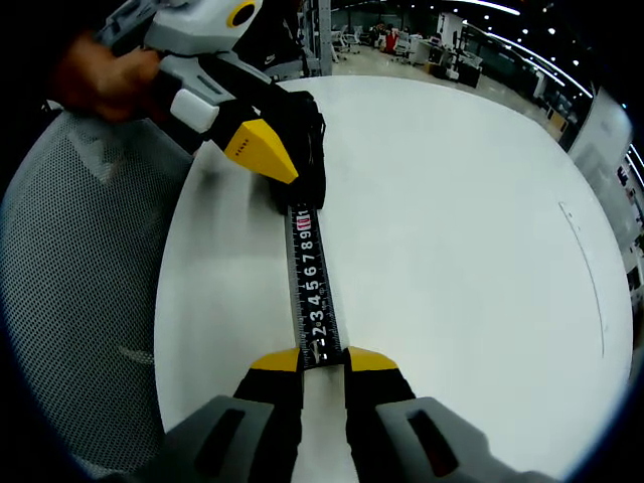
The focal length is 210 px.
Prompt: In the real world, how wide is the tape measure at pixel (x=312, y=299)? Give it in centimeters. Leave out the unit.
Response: 2.6

